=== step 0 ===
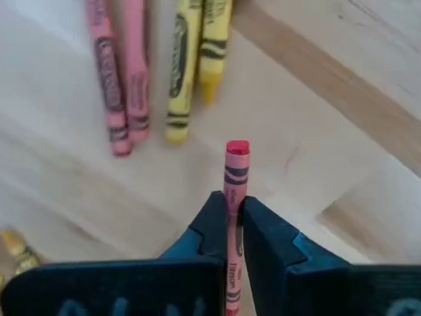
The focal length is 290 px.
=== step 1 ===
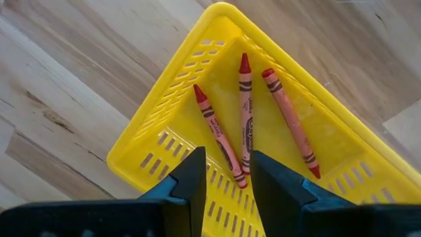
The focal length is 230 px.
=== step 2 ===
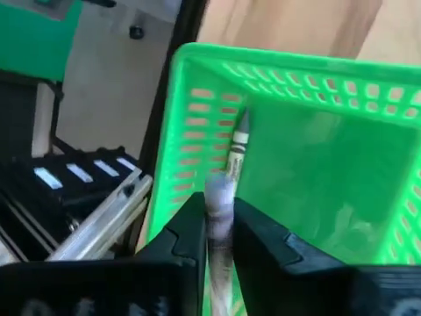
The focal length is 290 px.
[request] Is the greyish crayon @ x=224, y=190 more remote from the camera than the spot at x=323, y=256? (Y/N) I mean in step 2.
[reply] Y
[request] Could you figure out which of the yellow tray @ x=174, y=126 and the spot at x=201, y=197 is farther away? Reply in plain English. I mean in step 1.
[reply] Comparing the yellow tray @ x=174, y=126 with the spot at x=201, y=197, the object at greater depth is the yellow tray @ x=174, y=126.
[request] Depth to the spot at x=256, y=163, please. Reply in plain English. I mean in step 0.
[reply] The distance between the camera and the spot at x=256, y=163 comes out to 12.5 cm.
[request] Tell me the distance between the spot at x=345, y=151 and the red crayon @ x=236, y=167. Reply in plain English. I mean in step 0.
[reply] The spot at x=345, y=151 and the red crayon @ x=236, y=167 sit about 4.9 cm from each other.
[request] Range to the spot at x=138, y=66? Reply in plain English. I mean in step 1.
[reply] Measured from the camera, the spot at x=138, y=66 is 16.7 cm away.
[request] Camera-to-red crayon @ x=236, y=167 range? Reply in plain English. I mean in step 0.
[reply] The depth of the red crayon @ x=236, y=167 is 9.7 cm.
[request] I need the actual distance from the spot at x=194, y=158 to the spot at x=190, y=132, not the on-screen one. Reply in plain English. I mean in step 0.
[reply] A straight line from the spot at x=194, y=158 to the spot at x=190, y=132 would be 1.3 cm long.
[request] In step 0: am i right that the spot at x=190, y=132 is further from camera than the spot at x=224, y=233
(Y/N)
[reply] Y
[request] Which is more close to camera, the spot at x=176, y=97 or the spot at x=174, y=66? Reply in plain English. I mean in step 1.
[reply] For the spot at x=176, y=97 versus the spot at x=174, y=66, closer to the camera is the spot at x=174, y=66.
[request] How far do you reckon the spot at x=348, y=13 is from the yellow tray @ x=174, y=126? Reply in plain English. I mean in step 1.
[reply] Taking depth into account, the spot at x=348, y=13 and the yellow tray @ x=174, y=126 are 13.7 cm apart.
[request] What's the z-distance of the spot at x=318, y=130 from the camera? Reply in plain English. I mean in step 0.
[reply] The distance between the lens and the spot at x=318, y=130 is 11.3 cm.
